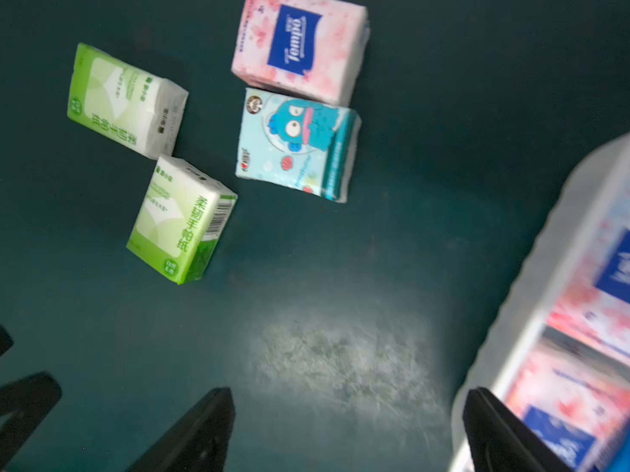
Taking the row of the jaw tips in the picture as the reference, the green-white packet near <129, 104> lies above it.
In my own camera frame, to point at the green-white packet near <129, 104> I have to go up.
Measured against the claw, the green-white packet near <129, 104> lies left.
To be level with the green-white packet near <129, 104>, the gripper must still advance 16.2 centimeters.
